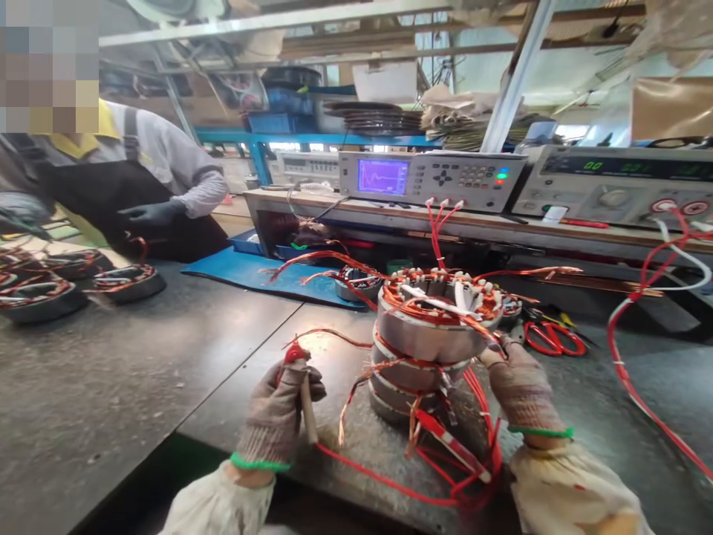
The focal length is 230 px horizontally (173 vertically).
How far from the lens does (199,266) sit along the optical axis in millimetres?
787

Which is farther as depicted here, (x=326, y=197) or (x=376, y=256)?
(x=376, y=256)

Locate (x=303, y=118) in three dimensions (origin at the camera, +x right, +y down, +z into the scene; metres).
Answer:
(-0.309, -1.163, 1.404)

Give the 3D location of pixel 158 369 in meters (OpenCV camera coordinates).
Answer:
(-0.354, 0.241, 0.442)

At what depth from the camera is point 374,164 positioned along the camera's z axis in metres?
0.53

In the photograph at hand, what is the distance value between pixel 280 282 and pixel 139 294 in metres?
0.34

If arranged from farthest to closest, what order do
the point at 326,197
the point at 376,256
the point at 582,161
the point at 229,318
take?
the point at 376,256 → the point at 326,197 → the point at 229,318 → the point at 582,161

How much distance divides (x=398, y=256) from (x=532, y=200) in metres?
0.45

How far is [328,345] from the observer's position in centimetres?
48.9

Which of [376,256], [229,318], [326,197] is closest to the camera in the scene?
[229,318]

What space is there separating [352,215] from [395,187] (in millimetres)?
136

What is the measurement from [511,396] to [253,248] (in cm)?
83.5

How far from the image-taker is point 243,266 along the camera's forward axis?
2.536ft

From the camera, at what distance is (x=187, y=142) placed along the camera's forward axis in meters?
0.73

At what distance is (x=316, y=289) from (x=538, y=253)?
0.51 meters

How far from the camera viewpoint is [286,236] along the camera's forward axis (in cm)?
78.3

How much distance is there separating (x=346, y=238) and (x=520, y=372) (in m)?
0.75

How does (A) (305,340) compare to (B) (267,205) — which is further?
(B) (267,205)

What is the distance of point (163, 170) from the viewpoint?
2.422ft

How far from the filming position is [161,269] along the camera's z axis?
795mm

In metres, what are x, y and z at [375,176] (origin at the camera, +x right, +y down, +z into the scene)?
(0.048, -0.284, 0.547)

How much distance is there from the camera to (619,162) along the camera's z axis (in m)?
0.38
